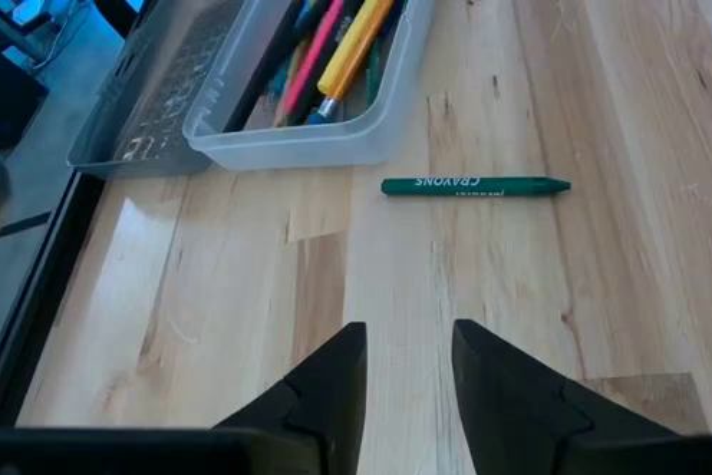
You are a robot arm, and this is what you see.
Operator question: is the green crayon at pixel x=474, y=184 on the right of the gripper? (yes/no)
yes
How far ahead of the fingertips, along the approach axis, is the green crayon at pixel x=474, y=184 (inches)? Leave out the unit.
4.6
